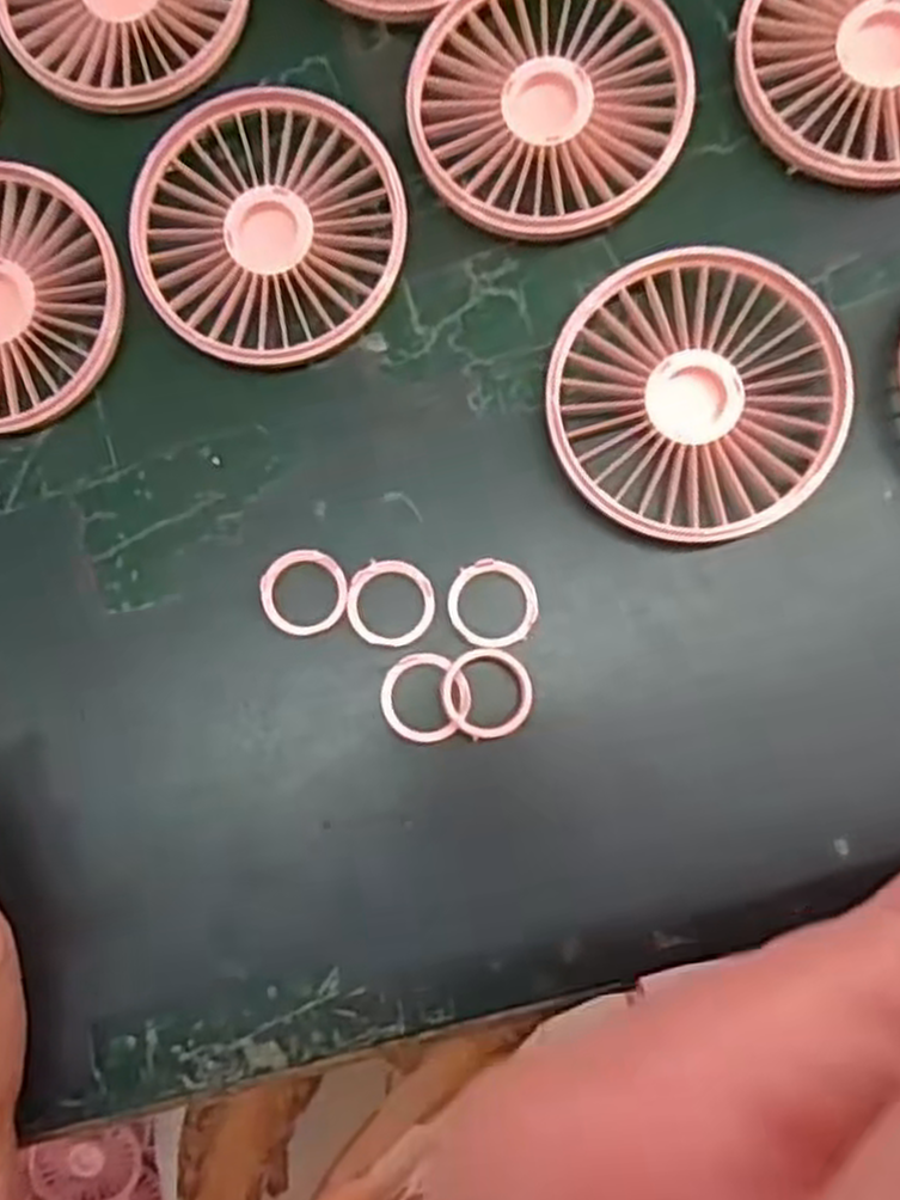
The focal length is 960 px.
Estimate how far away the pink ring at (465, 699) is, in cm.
29.7
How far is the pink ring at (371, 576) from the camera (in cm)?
30.4
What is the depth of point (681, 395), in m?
0.289
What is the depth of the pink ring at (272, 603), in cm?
30.8
